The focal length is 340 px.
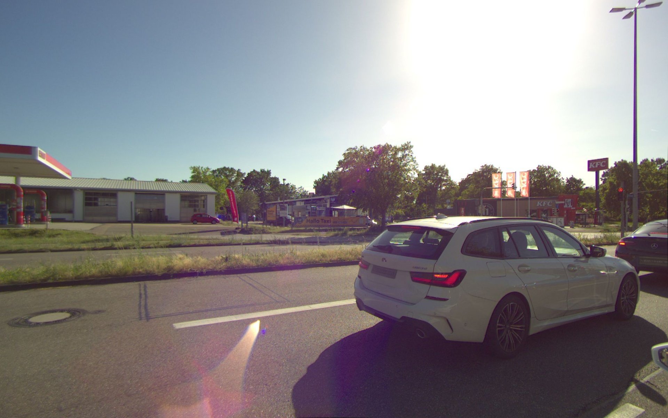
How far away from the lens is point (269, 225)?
111 ft

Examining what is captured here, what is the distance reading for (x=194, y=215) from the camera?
48.1 metres

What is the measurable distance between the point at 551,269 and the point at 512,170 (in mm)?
58984

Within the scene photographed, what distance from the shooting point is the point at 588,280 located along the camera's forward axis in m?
4.49

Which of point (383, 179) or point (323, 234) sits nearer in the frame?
point (323, 234)

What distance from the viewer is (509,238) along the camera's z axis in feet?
13.1

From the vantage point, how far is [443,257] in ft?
11.2

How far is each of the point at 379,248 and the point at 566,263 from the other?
2454 millimetres

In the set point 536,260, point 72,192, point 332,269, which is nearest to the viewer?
point 536,260

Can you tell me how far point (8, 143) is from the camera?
83.0ft

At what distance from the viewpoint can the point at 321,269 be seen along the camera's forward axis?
347 inches

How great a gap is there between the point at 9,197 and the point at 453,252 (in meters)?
45.6

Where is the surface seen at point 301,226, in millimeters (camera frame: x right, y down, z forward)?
(-3456, 1412, 33854)

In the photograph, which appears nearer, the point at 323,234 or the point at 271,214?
the point at 323,234

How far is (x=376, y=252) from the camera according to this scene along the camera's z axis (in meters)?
3.92

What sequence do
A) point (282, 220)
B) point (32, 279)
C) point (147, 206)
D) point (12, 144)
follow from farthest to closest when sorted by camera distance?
1. point (147, 206)
2. point (282, 220)
3. point (12, 144)
4. point (32, 279)

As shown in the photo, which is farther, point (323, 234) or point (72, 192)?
point (72, 192)

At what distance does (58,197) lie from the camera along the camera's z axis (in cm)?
4506

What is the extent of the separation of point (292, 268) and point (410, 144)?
26395 millimetres

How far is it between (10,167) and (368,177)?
34521mm

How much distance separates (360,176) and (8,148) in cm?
2700

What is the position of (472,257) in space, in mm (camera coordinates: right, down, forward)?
(1403, 459, 3540)

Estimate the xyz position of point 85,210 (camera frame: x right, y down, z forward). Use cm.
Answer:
(-3439, -11, 4685)
